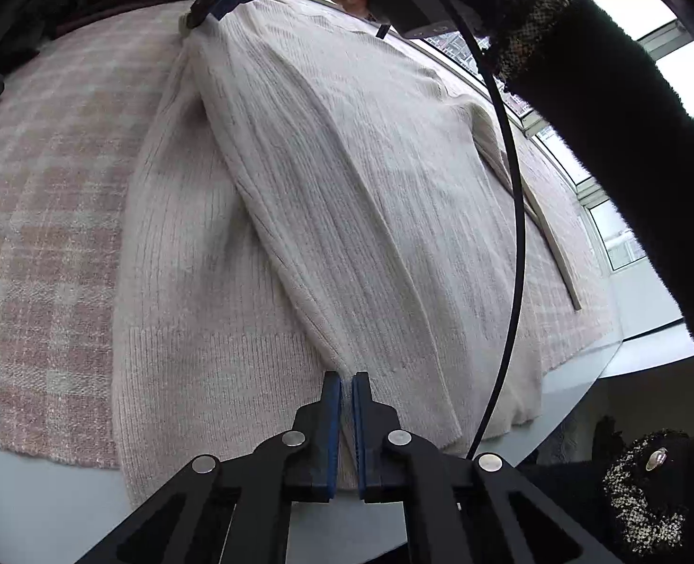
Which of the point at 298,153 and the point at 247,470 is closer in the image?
the point at 247,470

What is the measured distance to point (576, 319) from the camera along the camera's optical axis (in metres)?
0.381

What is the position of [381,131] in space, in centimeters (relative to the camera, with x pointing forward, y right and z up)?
(23.8, 3.1, 13.5)

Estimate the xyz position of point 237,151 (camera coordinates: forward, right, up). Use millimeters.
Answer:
(142, -60, 73)

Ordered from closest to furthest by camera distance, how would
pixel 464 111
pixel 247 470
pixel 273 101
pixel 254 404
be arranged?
pixel 247 470 < pixel 254 404 < pixel 273 101 < pixel 464 111

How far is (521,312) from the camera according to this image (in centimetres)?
25.6

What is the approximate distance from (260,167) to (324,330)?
9.3 centimetres

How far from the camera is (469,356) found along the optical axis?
0.183 metres

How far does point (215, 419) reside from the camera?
102mm

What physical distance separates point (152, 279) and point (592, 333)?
68.4 centimetres

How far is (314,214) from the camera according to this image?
0.152 meters

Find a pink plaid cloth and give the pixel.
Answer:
(44, 210)

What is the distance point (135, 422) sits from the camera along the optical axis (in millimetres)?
83

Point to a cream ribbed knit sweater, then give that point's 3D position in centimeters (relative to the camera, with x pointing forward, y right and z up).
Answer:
(332, 182), at (16.4, -0.8, 5.8)

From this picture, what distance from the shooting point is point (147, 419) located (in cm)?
8.6

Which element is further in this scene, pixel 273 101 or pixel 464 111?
pixel 464 111

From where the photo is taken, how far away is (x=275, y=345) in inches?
4.97

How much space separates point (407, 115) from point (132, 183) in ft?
0.895

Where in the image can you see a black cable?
(515, 182)

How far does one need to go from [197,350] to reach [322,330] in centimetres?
5.7
